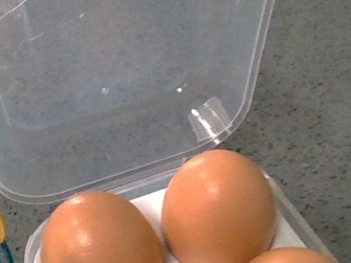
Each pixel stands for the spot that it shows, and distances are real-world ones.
- dist the spot at <324, 53> to the spot at <216, 187>: 21.0 cm.
- depth of the spot at <262, 176>: 17.6 cm.
- 3D dist the spot at <261, 152> to the spot at <262, 176>: 9.4 cm.
- viewer distance to the spot at <324, 53>: 34.2 cm.
- farther from camera (the spot at <337, 40> vs the spot at <216, 187>): The spot at <337, 40>.
- the spot at <310, 53> to the spot at <261, 152> depth separation: 7.4 cm.
